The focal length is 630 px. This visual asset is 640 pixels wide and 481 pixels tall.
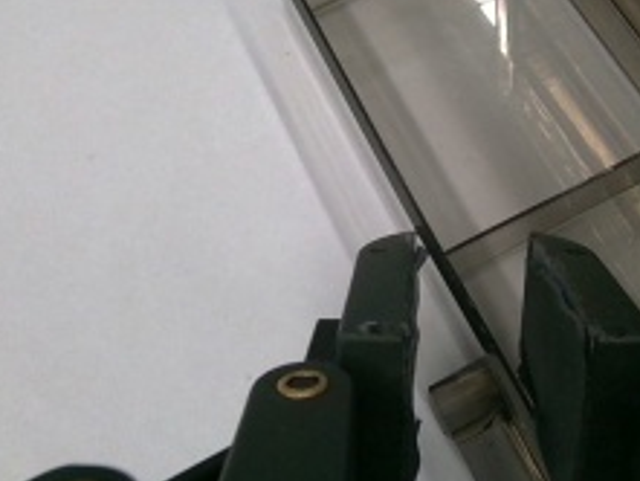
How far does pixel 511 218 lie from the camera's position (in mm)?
125

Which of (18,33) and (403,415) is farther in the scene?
(18,33)

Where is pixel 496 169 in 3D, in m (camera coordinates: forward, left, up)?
(0.129, -0.037, 0.015)

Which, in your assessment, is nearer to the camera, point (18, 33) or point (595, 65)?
point (595, 65)

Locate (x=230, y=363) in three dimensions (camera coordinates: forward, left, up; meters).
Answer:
(0.126, 0.017, -0.024)

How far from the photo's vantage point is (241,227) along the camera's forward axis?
0.14 metres

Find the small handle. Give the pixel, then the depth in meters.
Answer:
[490,418], 0.106 meters

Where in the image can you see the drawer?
(603, 181)

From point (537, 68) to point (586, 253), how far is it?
67 mm

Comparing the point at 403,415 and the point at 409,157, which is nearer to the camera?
the point at 403,415

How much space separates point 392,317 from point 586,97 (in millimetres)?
87

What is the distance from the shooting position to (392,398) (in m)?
0.07

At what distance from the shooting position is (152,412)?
12.6 cm

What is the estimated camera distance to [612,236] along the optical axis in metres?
0.12

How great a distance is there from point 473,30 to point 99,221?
0.09 m

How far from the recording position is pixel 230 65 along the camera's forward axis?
150 millimetres

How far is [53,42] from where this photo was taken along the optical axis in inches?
6.37

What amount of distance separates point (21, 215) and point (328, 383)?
10.6 centimetres

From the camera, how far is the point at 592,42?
134 mm
